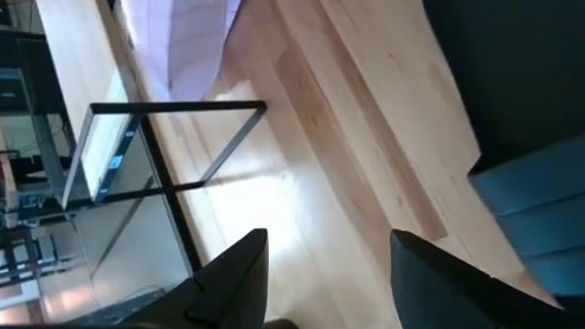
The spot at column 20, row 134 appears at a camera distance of 3262 millimetres.
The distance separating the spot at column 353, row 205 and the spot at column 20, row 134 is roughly 3752 millimetres.
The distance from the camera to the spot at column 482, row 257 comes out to 262 millimetres.
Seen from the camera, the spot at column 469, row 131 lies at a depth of 263 millimetres.
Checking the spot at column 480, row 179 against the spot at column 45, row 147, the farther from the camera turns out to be the spot at column 45, row 147.
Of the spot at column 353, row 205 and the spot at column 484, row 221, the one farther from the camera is the spot at column 353, row 205.
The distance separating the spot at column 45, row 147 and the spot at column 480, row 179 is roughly 3724 millimetres.
